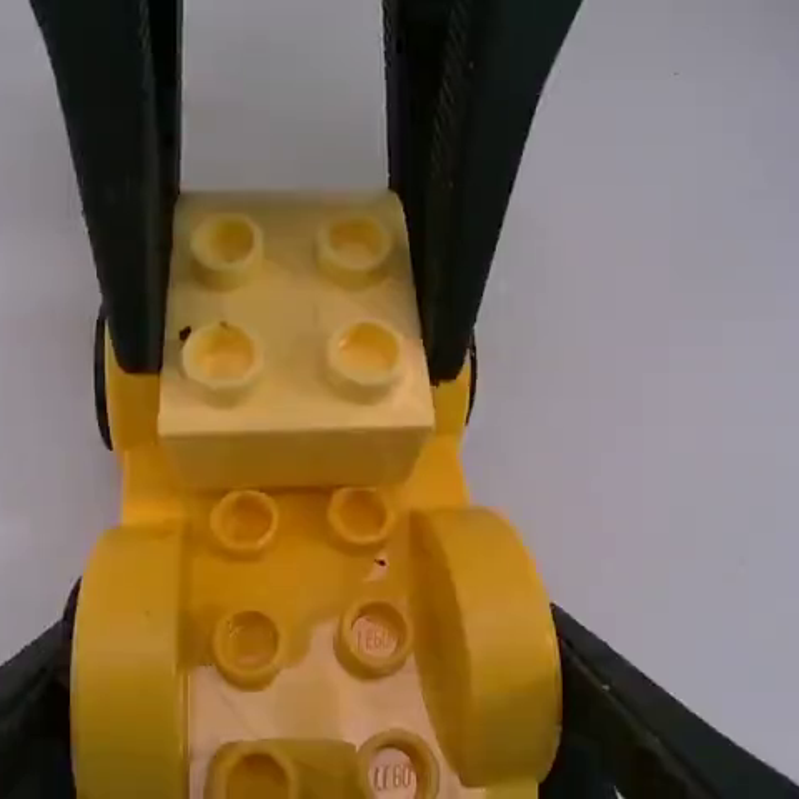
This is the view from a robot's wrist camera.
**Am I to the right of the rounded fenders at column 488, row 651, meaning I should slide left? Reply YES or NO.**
NO

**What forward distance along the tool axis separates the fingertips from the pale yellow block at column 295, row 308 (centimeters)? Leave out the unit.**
0.8

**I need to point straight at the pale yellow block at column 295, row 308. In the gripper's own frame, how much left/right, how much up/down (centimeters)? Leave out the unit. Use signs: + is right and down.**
-0.2, -4.8

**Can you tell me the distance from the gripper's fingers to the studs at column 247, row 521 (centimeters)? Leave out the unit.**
2.3

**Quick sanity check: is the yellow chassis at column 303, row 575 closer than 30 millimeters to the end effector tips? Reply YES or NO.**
YES

